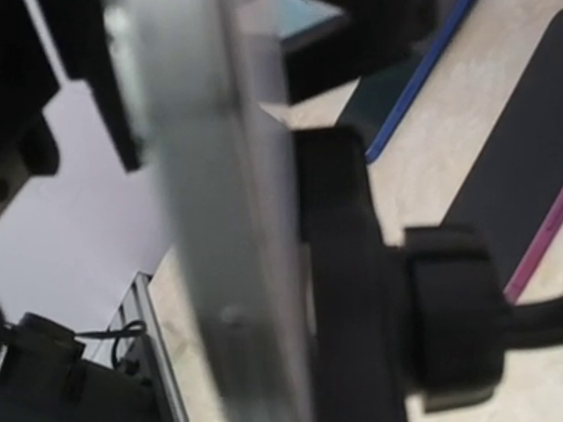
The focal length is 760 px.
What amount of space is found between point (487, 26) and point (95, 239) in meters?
0.501

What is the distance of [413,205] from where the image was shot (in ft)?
1.381

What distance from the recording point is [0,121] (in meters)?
0.142

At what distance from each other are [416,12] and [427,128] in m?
0.324

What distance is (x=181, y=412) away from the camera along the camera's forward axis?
0.569m

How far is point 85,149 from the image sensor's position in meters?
0.753

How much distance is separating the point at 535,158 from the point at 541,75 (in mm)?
47

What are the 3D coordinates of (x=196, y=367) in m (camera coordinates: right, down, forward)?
(-0.066, 0.122, 0.585)

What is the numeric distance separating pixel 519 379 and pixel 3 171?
228mm

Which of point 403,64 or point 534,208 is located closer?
point 534,208

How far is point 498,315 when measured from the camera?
10.3 centimetres

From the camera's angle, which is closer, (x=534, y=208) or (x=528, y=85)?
(x=534, y=208)

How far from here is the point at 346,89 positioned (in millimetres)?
561

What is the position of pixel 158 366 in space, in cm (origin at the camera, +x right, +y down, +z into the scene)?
(-10.4, 13.1, 63.2)

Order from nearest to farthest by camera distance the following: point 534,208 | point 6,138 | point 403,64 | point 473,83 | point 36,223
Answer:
point 6,138 → point 534,208 → point 473,83 → point 403,64 → point 36,223

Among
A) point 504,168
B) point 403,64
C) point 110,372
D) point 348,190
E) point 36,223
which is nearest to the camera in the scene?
point 348,190

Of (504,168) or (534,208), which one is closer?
(534,208)

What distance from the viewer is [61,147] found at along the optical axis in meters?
0.746

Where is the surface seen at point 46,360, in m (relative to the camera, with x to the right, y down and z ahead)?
(-0.175, 0.112, 0.551)

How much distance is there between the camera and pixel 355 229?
0.107 meters

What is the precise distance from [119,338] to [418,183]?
392 mm

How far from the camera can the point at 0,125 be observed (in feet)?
0.467

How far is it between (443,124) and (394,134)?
0.050 metres
